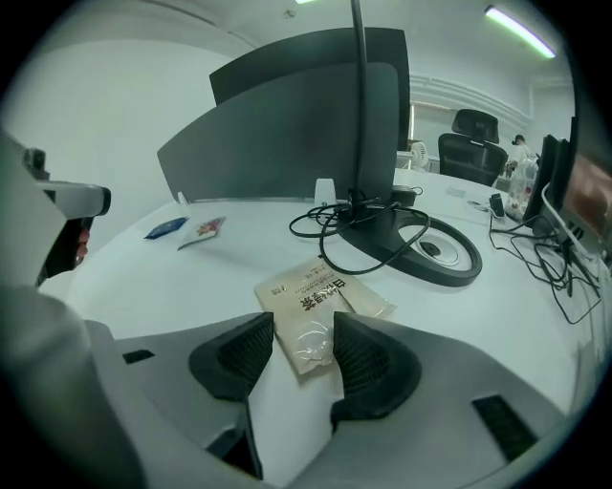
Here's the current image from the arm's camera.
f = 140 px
[INFO] range to the dark divider at (286,125): 8.7 inches
[INFO] relative depth the point at (277,169) wrt the point at (383,218): 3.4 inches
[INFO] nearer of the point at (388,282) and the point at (319,326): the point at (319,326)
[INFO] the packet at (323,304) distance from lens: 4.7 inches
[INFO] front-most of the point at (323,270), the point at (174,214): the point at (323,270)
[INFO] the point at (249,343) depth: 2.6 inches
[INFO] distance the dark divider at (286,125) to the packet at (323,304): 11.4 inches
